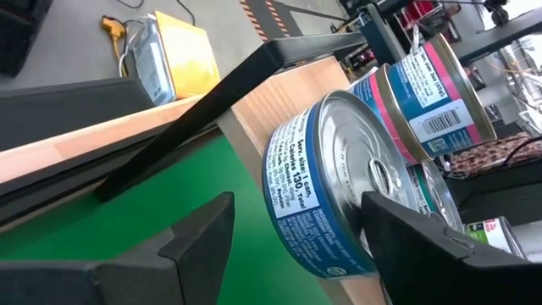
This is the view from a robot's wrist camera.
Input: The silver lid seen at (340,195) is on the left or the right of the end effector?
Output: Right
